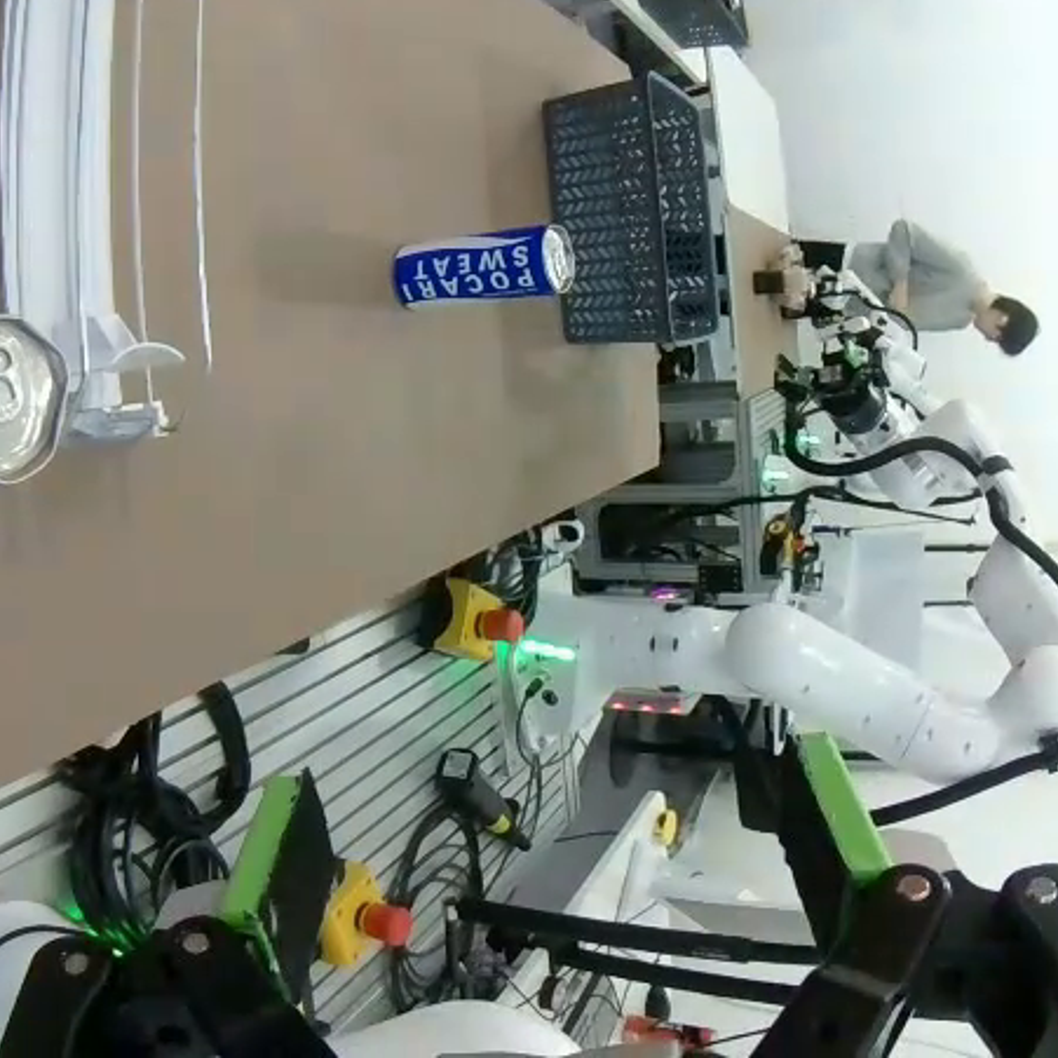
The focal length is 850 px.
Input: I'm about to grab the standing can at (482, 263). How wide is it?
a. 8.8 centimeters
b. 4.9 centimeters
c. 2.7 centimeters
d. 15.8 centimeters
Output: b.
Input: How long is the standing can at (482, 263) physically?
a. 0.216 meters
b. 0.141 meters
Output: b.
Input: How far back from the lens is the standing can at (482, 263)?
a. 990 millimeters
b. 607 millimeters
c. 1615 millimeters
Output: b.
